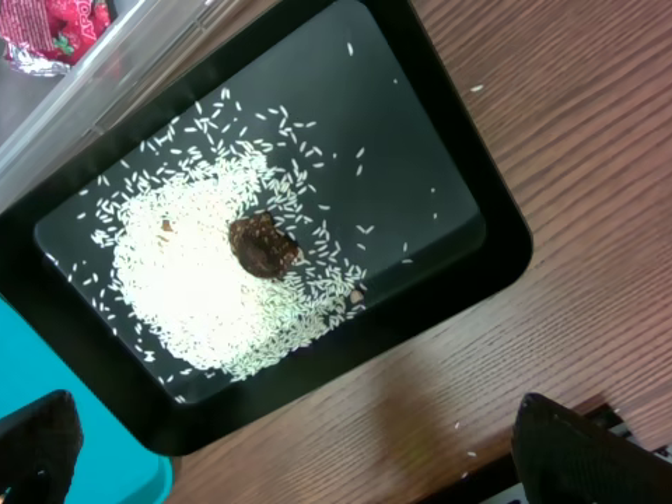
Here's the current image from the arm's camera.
What's the distance from my viewpoint to pixel (275,454)?
Answer:
34.5 cm or so.
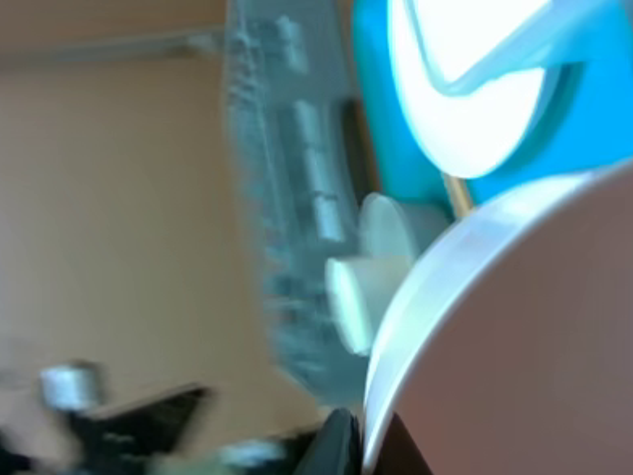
What's the distance from my viewpoint to pixel (104,254)?
Answer:
99.7 cm or so.
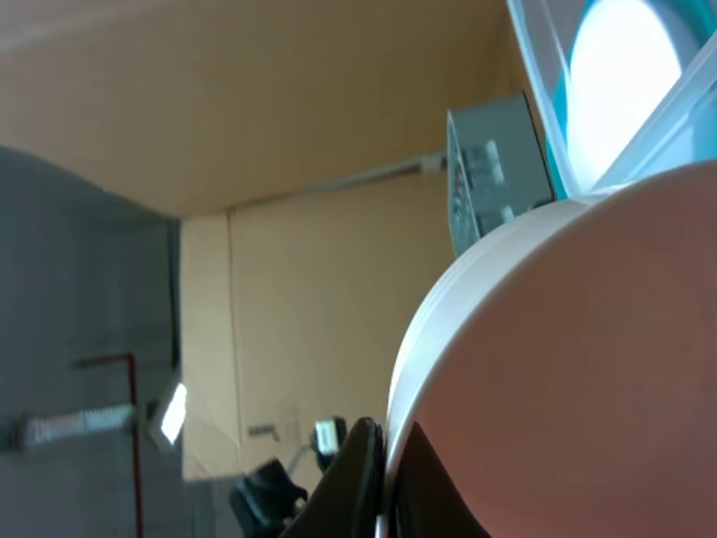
What's the distance from my viewpoint to pixel (492,181)?
Answer:
62.2 cm or so.
